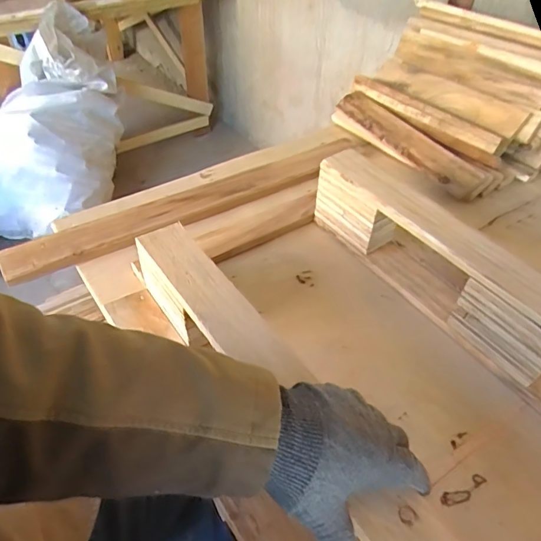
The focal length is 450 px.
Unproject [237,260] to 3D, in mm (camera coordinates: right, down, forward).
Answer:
(-49, -15, 671)

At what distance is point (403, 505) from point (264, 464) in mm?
132

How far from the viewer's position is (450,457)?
0.484m

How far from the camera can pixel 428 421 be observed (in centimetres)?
51.1

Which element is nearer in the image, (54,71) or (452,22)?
(452,22)

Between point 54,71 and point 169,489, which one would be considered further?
point 54,71

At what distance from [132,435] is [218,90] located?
2400 millimetres

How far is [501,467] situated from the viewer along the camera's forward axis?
1.566ft

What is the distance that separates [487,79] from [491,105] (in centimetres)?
7.9

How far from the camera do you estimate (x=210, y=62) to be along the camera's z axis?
7.646 ft

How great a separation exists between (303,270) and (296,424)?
0.366m

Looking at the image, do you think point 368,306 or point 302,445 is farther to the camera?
point 368,306

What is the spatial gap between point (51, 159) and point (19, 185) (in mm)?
127

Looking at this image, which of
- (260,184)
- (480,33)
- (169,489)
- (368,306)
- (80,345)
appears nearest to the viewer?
(80,345)

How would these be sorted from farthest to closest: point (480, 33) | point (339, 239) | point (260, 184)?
point (480, 33) > point (260, 184) > point (339, 239)

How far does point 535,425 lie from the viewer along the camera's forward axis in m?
0.506

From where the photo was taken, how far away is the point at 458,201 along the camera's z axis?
793mm

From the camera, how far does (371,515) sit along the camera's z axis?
13.50 inches

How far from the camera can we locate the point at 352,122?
945mm

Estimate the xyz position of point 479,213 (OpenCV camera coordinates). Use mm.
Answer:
(361, -98, 778)

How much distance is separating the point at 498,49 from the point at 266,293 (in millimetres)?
728

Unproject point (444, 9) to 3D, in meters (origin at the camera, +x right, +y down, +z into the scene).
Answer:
(0.377, -0.565, 0.974)

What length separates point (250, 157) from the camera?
85.1cm
